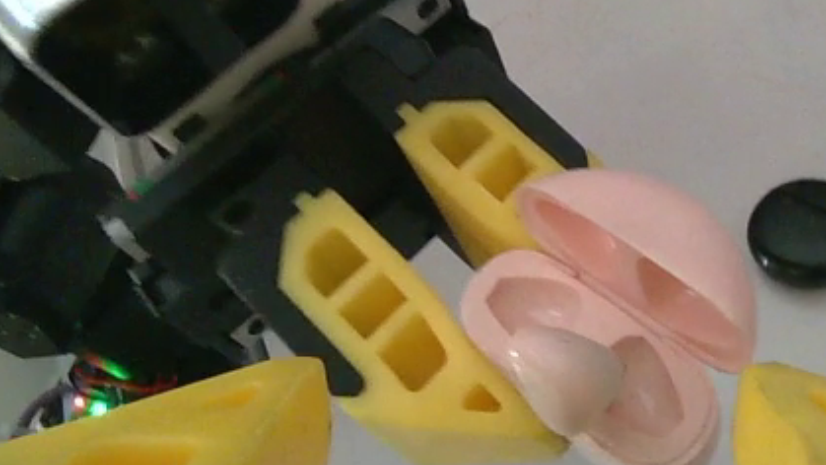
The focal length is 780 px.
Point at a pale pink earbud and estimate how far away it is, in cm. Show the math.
Location: (570, 375)
Edge pixels: (519, 329), (602, 411)
Size in the image = √((602 − 519)² + (411 − 329)²) = 117 px
True size ≈ 1.7 cm
Distance from the camera = focal length × true size / size in the image = 780 × 1.7 / 117 = 11.3 cm
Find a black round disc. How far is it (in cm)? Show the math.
Location: (811, 227)
Edge pixels: (809, 180), (809, 288)
Size in the image = 288 − 180 = 108 px
True size ≈ 4.7 cm
Distance from the camera = focal length × true size / size in the image = 780 × 4.7 / 108 = 33.9 cm
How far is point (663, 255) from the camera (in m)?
0.118
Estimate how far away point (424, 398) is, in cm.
13.4
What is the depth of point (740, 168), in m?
0.370
